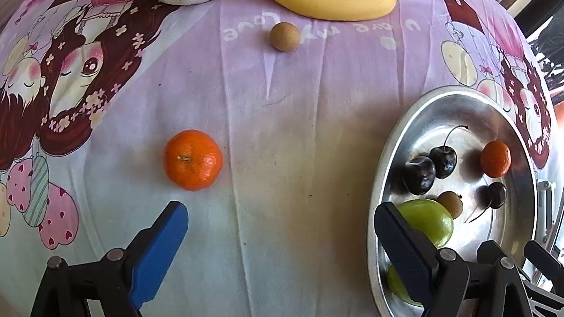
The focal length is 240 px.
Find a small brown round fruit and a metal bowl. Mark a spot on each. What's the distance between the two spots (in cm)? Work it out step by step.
Small brown round fruit: at (283, 34), depth ≈ 18.1 cm
Metal bowl: at (423, 128), depth ≈ 17.8 cm
Offset across the image ≈ 14.0 cm
Depth offset = 18.1 - 17.8 = 0.3 cm
Distance = √(offset across the image² + depth offset²) = √(14.0² + 0.3²) = 14.0 cm
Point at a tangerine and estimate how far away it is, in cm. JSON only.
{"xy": [194, 159], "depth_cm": 13.9}
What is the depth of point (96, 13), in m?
0.193
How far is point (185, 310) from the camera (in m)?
0.132
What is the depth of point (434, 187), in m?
0.174
